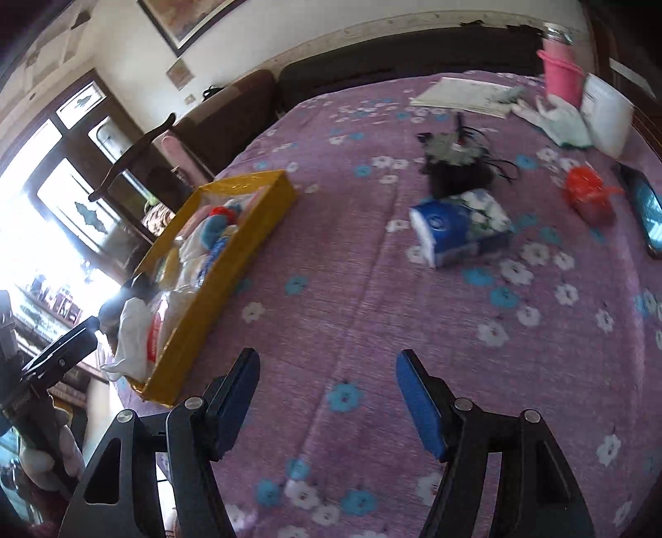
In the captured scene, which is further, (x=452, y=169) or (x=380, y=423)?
(x=452, y=169)

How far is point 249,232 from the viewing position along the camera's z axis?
0.272 metres

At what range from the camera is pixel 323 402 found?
16.8 centimetres

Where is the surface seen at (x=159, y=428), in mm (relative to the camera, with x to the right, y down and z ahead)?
(-57, 48, 62)

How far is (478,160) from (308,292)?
19.4 centimetres

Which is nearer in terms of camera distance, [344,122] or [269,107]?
[344,122]

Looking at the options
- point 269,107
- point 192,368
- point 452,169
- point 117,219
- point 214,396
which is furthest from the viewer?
point 117,219

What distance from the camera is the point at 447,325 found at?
16.2cm

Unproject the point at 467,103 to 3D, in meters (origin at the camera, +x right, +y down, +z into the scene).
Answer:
(0.248, -0.322, 0.310)

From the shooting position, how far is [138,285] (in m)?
0.316

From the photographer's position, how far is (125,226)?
2366mm

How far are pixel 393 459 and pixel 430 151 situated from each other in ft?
0.795

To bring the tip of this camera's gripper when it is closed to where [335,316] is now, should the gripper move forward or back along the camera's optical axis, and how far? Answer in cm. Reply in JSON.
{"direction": "forward", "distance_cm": 7.5}

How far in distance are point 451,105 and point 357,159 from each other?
9.00 inches

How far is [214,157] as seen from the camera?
1235mm

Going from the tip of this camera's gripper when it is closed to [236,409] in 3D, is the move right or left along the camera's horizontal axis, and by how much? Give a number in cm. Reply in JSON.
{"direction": "left", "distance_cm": 3.5}

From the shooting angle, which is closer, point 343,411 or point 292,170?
point 343,411

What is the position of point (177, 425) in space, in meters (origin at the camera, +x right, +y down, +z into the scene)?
(-0.046, 0.042, 0.059)

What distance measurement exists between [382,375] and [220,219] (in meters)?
0.265

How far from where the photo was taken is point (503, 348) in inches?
5.35

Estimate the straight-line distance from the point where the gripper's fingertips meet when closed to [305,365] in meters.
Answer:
0.068

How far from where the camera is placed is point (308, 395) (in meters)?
0.175

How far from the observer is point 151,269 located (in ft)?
1.226

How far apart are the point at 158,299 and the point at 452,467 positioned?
1.161ft

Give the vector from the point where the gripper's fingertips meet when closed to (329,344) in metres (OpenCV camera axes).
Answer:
(0.001, 0.009, 0.062)

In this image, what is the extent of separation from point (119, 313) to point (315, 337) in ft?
1.032

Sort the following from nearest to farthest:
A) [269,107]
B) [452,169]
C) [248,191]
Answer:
1. [452,169]
2. [248,191]
3. [269,107]
